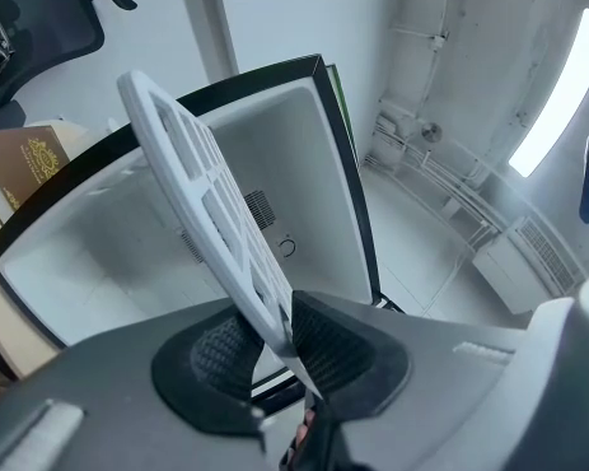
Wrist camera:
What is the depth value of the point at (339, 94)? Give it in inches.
Around 7.8 in.

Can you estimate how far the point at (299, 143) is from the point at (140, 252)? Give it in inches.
Around 13.9 in.

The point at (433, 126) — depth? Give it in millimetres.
1310 mm.

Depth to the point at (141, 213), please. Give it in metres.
0.283 m.

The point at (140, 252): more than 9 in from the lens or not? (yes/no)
yes

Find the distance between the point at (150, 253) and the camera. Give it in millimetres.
Looks like 320 mm.

